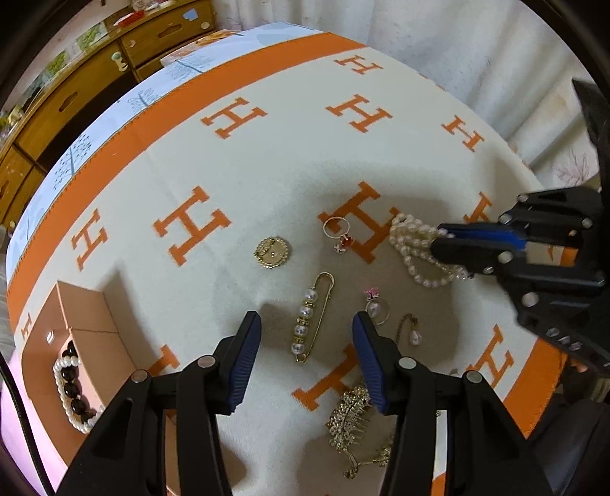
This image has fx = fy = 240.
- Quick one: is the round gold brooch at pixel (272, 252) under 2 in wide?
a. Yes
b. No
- a. Yes
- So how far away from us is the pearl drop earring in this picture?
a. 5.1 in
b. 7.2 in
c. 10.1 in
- a. 5.1 in
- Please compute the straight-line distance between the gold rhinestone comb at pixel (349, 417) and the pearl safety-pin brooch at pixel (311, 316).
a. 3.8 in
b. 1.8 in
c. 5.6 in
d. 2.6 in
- d. 2.6 in
